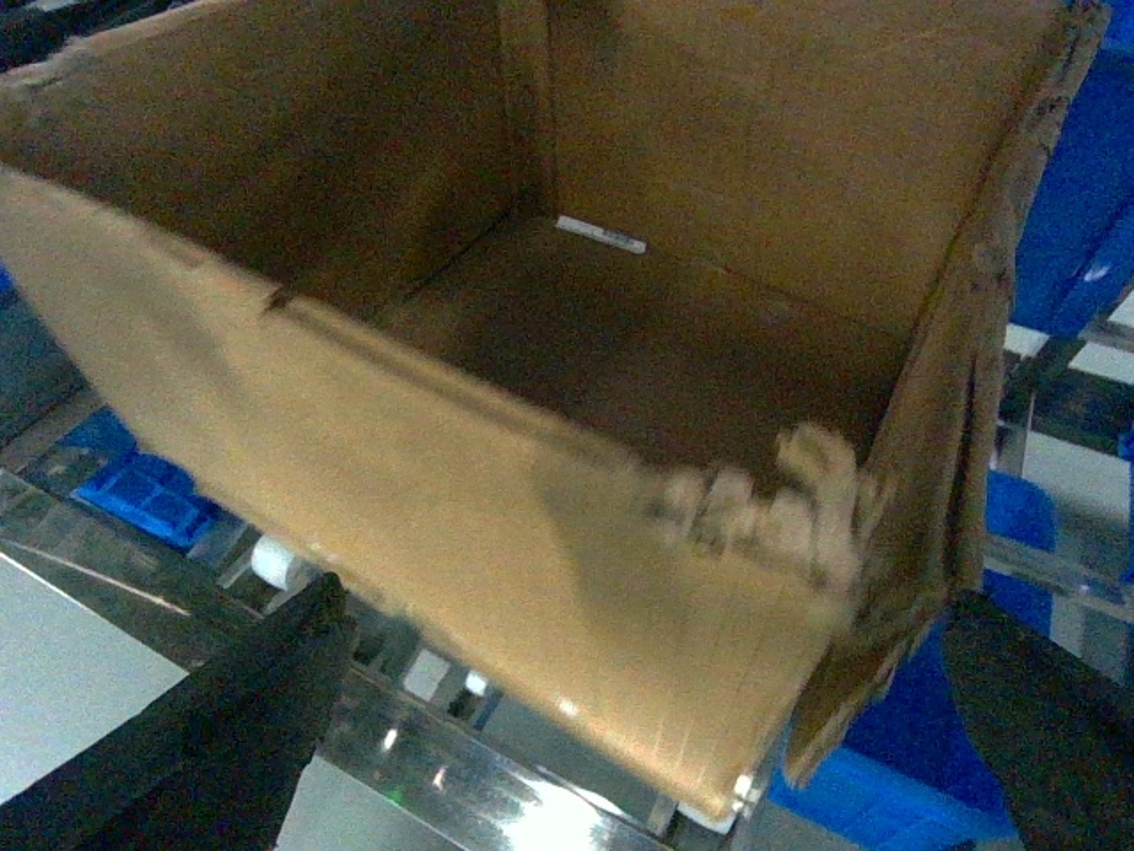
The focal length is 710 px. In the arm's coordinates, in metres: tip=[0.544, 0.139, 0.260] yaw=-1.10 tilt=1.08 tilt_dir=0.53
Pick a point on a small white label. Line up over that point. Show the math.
Small white label: pixel (573, 226)
Spot straight below the gripper: (662, 759)
Gap right in the image ≈ -0.047 m
Gap up in the image ≈ 0.354 m
Image right, in the arm's axes = (cos(yaw), sin(yaw)) = (cos(-1.10), sin(-1.10)) = (0.454, -0.891)
Image up, in the arm's axes = (-sin(yaw), cos(yaw)) = (0.891, 0.454)
Move = gap right × image right + gap up × image up = -0.047 × (0.454, -0.891) + 0.354 × (0.891, 0.454) = (0.294, 0.203) m
New position = tip + move = (0.544, 0.139) + (0.294, 0.203) = (0.838, 0.342) m
Length of the move = √(0.294² + 0.203²) = 0.357 m
Lined up before moving (within 0.02 m)? 0.357 ≥ 0.02, so no
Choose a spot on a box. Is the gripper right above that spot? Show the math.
Box: pixel (277, 211)
Spot straight below the gripper: (662, 759)
Gap right in the image ≈ -0.167 m
Gap up in the image ≈ 0.231 m
Image right, in the arm's axes = (cos(yaw), sin(yaw)) = (cos(-1.10), sin(-1.10)) = (0.454, -0.891)
Image up, in the arm's axes = (-sin(yaw), cos(yaw)) = (0.891, 0.454)
Move = gap right × image right + gap up × image up = -0.167 × (0.454, -0.891) + 0.231 × (0.891, 0.454) = (0.130, 0.254) m
New position = tip + move = (0.544, 0.139) + (0.130, 0.254) = (0.674, 0.393) m
Length of the move = √(0.130² + 0.254²) = 0.285 m
Lined up (within 0.02 m)? 0.285 ≥ 0.02, so no
